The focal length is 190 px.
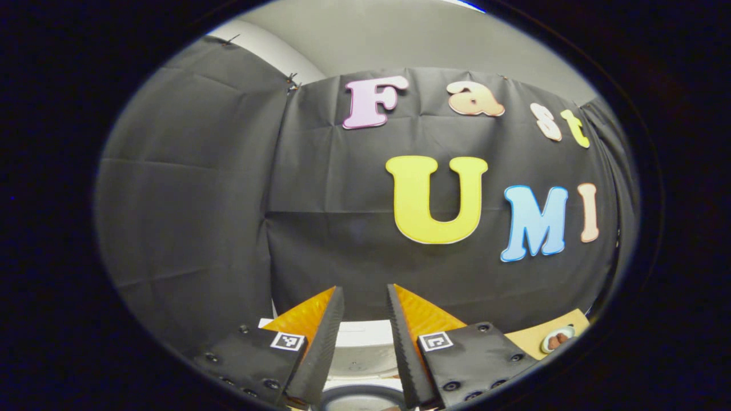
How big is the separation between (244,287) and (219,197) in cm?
41.2

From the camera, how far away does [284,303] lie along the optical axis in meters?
0.68

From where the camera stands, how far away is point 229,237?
1.778 feet

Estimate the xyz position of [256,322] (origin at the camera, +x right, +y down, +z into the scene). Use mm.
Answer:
(-479, 558, 536)

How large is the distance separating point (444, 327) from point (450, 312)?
2.131 feet

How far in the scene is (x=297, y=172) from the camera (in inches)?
29.01

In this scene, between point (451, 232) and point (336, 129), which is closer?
point (451, 232)

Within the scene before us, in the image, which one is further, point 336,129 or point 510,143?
point 336,129

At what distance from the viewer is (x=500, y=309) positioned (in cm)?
47.7

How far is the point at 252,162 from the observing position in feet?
2.17

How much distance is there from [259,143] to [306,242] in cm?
55.8

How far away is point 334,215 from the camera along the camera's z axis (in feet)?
2.17

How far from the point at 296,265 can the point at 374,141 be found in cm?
64.1

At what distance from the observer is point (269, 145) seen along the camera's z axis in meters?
0.74

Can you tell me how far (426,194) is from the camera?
0.58 meters

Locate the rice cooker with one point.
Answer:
(359,357)

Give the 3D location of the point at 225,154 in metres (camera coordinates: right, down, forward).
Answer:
(-0.554, -0.244, 0.532)
